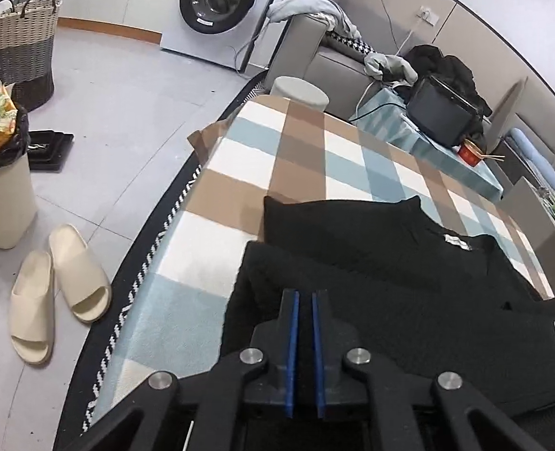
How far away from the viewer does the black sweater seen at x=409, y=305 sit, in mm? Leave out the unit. 271
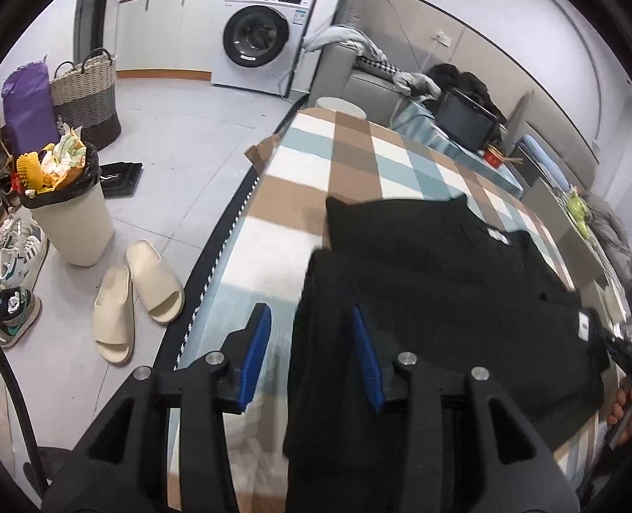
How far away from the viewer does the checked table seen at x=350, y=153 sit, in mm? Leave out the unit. 377
